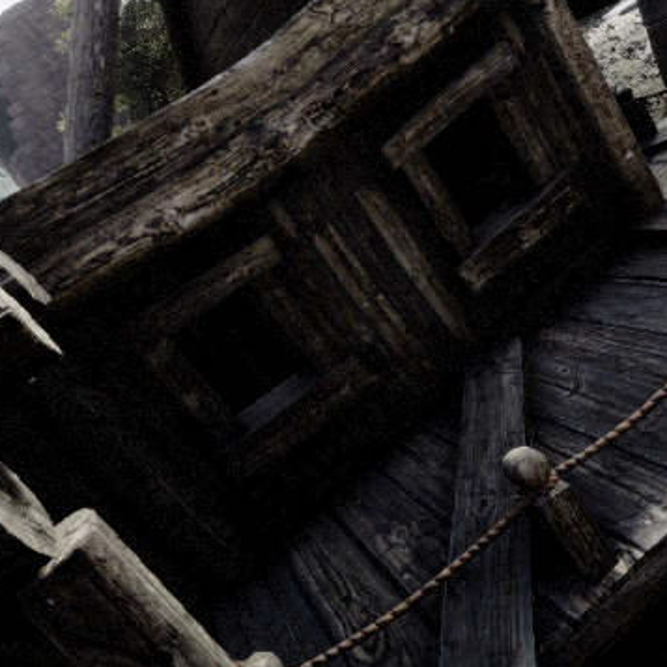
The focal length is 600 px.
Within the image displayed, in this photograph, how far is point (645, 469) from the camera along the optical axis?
3.33 metres

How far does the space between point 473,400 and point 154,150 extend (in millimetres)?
2889

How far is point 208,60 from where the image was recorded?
10.4m

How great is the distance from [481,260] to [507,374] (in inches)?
38.5

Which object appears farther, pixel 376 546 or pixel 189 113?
pixel 189 113

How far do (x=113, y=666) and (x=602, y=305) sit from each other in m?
4.49

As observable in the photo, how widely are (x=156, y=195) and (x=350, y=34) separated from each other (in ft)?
5.95

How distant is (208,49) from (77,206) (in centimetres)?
698

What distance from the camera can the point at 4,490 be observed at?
221 centimetres

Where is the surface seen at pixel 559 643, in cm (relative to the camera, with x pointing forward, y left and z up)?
(272, -110, -150)

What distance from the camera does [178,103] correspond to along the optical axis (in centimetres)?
422

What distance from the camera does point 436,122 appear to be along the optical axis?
4752mm

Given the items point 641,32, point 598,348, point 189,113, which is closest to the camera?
point 189,113

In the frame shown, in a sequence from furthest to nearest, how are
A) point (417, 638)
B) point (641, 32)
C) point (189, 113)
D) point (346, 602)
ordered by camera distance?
point (641, 32)
point (189, 113)
point (346, 602)
point (417, 638)

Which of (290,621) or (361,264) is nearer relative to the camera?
(290,621)

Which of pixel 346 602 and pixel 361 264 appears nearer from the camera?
pixel 346 602

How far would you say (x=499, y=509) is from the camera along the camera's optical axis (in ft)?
11.6

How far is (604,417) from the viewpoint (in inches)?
152

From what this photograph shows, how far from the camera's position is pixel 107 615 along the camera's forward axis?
210 centimetres

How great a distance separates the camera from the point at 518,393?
4.36 meters

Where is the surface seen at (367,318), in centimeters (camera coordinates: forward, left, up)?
(484, -27, 10)

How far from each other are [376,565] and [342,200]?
2.68 meters

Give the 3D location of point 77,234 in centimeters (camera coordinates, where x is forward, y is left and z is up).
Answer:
(407, 169, 63)
